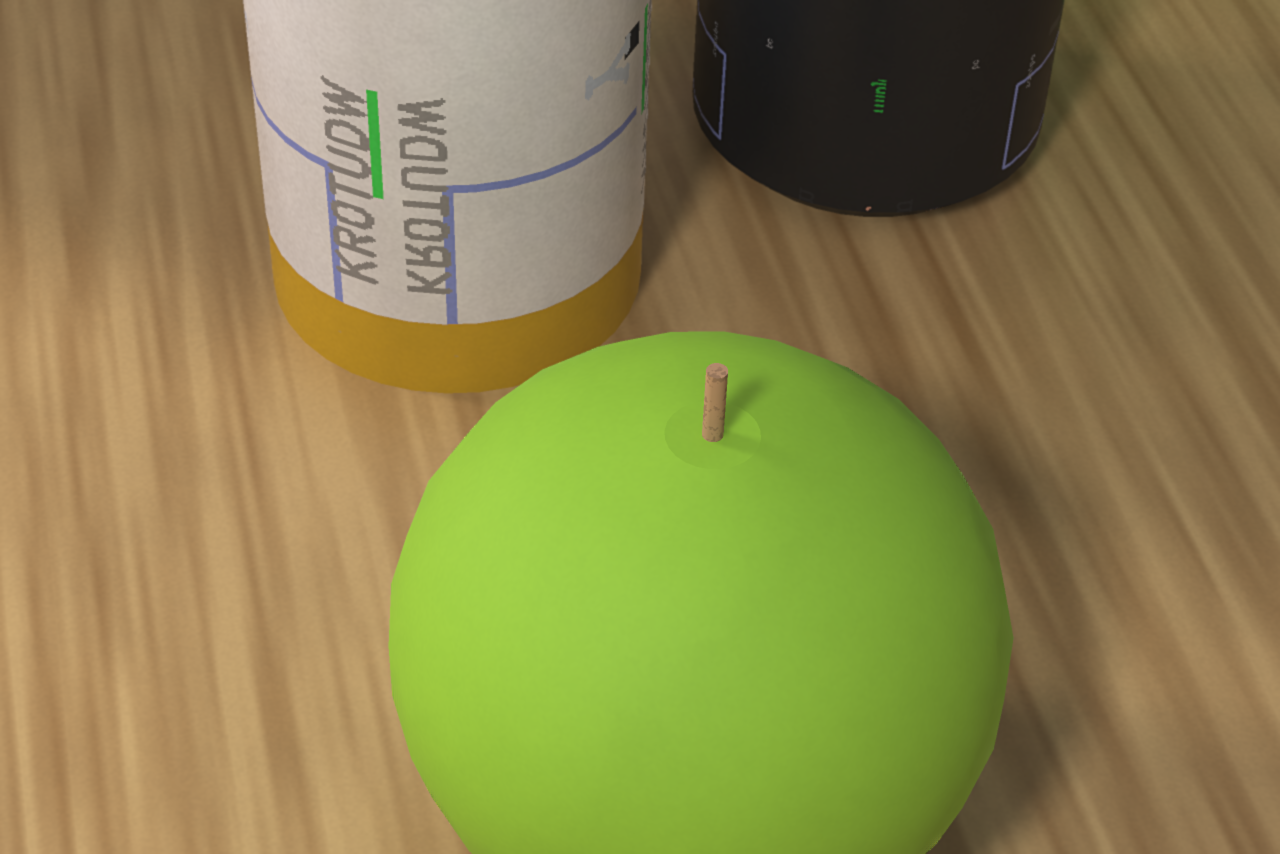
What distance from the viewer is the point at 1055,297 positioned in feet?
1.337

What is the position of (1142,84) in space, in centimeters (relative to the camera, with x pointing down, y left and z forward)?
(-6.3, -9.3, 45.0)

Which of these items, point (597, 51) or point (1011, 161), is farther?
point (1011, 161)

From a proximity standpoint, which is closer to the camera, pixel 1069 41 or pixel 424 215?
pixel 424 215

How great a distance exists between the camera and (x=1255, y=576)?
0.364 metres

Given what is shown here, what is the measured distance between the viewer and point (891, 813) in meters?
0.280

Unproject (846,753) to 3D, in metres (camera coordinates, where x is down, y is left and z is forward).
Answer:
(0.037, -0.023, 0.272)

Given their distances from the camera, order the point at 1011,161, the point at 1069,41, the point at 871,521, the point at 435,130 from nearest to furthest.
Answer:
1. the point at 871,521
2. the point at 435,130
3. the point at 1011,161
4. the point at 1069,41

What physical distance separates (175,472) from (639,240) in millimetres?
84

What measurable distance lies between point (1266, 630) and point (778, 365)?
4.15 inches

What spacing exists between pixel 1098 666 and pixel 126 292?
169 millimetres

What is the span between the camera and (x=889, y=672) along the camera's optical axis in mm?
273

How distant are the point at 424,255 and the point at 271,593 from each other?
5.6 centimetres

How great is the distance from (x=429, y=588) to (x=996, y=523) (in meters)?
0.115

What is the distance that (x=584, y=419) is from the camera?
0.285 metres

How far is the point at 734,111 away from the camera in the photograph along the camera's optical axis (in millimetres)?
413

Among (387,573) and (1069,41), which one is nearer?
(387,573)

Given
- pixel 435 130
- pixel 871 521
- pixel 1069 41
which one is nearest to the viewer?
pixel 871 521

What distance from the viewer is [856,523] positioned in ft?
0.908

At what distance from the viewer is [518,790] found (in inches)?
10.93

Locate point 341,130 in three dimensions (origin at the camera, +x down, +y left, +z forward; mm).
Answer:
(-43, 43, 354)

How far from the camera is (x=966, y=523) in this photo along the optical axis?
0.289 m

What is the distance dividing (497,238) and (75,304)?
0.260 ft
